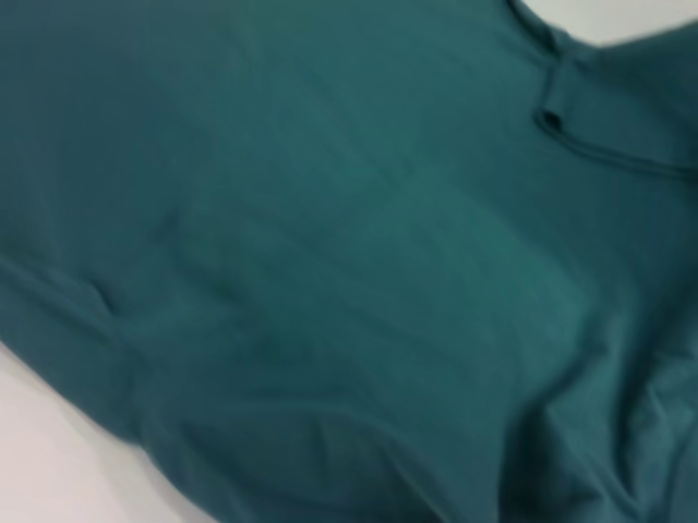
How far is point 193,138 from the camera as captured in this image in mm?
370

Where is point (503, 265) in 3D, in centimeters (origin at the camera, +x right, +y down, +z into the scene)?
(9.2, 0.0, 38.0)

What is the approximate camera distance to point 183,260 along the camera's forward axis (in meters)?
0.33

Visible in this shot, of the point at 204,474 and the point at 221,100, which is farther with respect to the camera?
the point at 221,100

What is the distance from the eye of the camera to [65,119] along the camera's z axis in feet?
1.17

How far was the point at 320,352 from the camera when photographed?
32.3 centimetres

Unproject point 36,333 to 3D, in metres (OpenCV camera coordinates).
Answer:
(-0.132, 0.030, 0.292)

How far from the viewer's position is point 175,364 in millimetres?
298

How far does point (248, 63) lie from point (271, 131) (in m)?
0.06

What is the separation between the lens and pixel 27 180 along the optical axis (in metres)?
0.33

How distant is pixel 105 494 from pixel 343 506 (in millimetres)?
101

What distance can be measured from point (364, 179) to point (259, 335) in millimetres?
122

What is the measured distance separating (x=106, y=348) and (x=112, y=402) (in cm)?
2.5

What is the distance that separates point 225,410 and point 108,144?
0.16m

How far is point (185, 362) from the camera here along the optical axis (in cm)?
30.1

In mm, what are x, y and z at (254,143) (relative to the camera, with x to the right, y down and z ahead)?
(-50, -70, 381)

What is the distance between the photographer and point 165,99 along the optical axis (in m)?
0.38

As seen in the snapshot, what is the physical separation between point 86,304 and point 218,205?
86 mm

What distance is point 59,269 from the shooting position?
1.017 ft

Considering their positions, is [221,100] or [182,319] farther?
[221,100]

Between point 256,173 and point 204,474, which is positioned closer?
point 204,474
